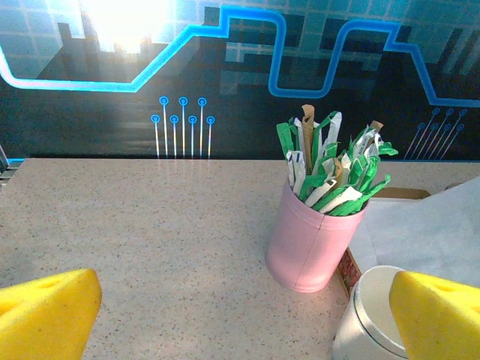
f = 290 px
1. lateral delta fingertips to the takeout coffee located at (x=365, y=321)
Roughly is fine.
Right by 0.11m.
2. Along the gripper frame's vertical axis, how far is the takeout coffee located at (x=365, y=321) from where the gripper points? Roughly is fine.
Down by 0.16m.
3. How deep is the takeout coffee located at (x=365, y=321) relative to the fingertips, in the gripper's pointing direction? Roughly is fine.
0.11m.
